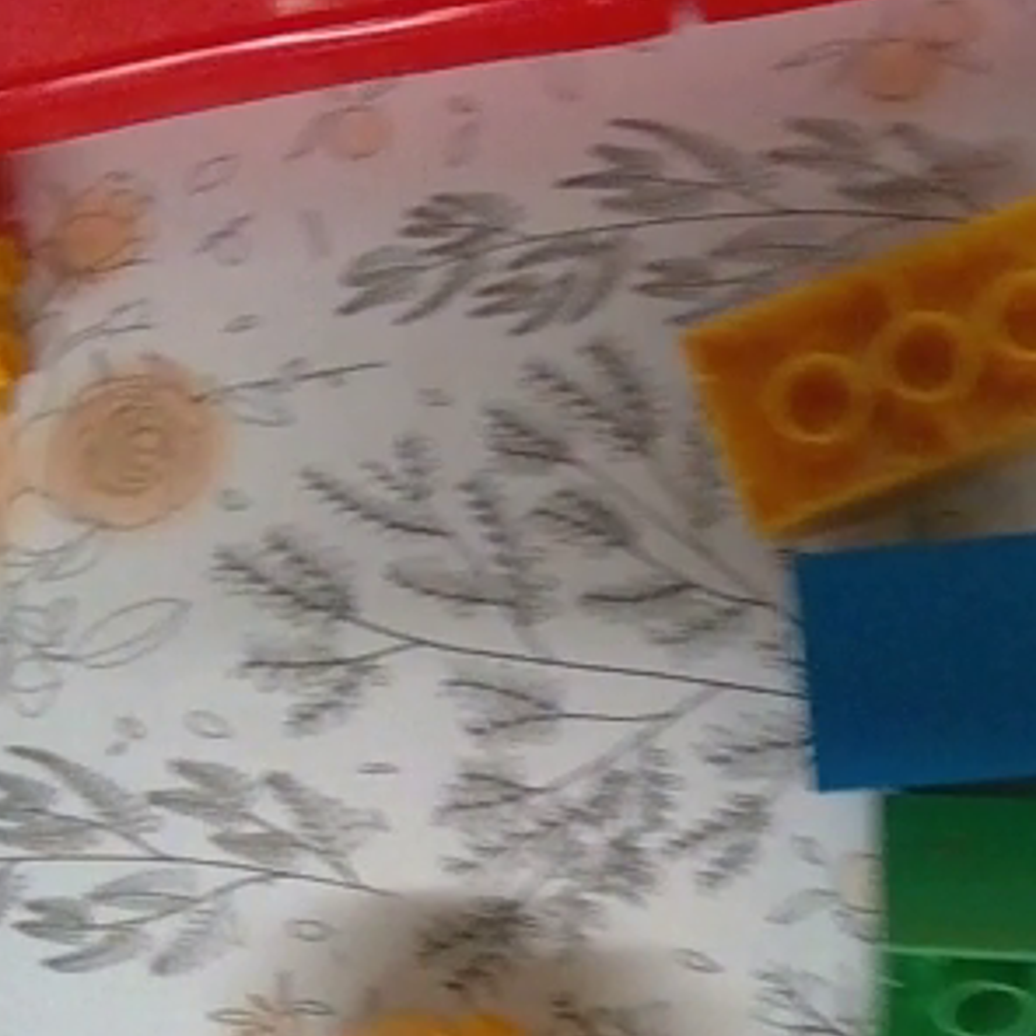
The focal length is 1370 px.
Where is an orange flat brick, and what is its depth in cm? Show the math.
Location: (932, 358)
Endpoints: (891, 250), (973, 459)
Span in pixels = √((973 − 891)² + (459 − 250)²) = 225 px
Physical span ≈ 3.2 cm
Distance = focal length × physical span ÷ span in pixels = 1370 × 3.2 ÷ 225 = 19.5 cm
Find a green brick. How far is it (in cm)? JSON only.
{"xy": [992, 936], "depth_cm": 17.5}
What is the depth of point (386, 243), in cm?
22.7
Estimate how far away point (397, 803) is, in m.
0.216
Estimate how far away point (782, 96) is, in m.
0.222
